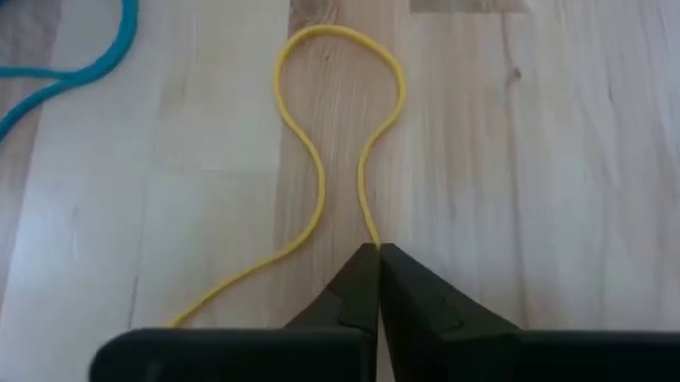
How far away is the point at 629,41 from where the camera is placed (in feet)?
0.349

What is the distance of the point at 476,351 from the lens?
0.045 m

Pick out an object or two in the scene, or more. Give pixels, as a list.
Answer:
- yellow rubber band (321,160)

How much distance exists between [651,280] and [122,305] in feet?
0.483

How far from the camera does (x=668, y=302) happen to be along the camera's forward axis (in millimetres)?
92

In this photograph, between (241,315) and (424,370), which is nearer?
(424,370)

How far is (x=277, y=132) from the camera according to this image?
0.359ft

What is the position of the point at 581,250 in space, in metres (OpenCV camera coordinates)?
(0.066, 0.016, 0.096)

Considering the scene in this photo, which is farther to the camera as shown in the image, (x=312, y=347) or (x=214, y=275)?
(x=214, y=275)

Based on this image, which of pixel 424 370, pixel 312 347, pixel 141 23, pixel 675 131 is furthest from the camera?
pixel 141 23

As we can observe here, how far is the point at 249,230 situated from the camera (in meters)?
0.105

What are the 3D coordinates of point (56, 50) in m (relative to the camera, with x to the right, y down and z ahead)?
(-0.096, -0.048, 0.121)

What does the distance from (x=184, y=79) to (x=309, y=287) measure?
0.252ft

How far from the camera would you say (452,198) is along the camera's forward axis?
0.334 ft

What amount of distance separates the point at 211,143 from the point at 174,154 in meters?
0.012

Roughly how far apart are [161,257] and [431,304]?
80 millimetres

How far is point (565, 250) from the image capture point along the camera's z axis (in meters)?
0.097

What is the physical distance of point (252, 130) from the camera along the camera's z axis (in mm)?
110
